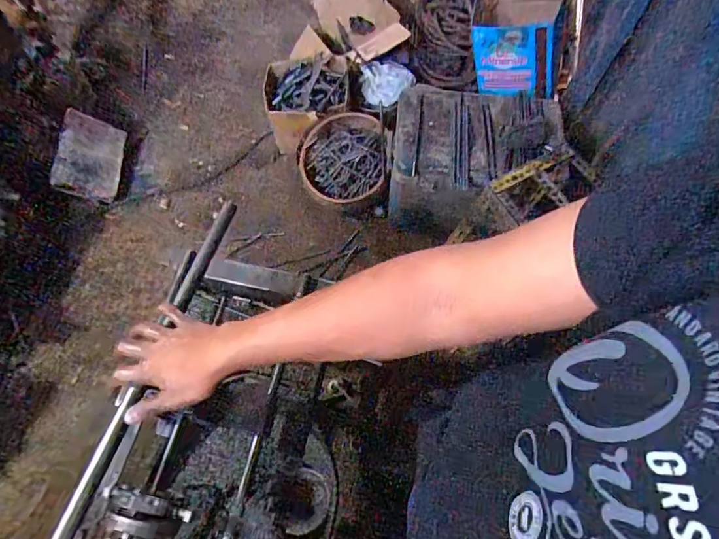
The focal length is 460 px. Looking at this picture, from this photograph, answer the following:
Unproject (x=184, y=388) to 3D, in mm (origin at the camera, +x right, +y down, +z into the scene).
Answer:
(-172, 117, 452)

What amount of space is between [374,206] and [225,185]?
0.579m

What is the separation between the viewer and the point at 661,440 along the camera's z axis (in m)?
0.182

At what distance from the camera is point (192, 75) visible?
190.5 cm

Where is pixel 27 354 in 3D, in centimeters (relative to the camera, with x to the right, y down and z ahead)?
(-99.4, 25.3, 137.6)

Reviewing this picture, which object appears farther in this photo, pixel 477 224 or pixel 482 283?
pixel 477 224

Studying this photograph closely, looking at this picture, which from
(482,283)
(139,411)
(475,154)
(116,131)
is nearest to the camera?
(482,283)

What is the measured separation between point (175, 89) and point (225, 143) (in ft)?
1.211

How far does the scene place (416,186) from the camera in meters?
1.316

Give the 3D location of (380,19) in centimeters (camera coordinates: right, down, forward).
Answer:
(8.5, -103.0, 189.9)

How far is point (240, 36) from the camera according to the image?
206.8cm

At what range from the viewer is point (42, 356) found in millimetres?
1389

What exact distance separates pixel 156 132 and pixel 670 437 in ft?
6.238

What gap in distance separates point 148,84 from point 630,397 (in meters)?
2.061

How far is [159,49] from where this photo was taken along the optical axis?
6.634 feet

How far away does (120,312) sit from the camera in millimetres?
1476

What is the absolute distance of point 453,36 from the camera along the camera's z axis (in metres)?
1.754

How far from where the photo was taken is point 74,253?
1504mm

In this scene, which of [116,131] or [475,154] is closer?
[475,154]

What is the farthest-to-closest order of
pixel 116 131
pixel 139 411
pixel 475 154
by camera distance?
pixel 116 131, pixel 475 154, pixel 139 411

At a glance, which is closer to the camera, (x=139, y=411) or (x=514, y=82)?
(x=139, y=411)

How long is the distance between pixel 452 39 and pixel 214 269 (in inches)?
57.20

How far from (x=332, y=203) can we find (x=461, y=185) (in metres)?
0.447
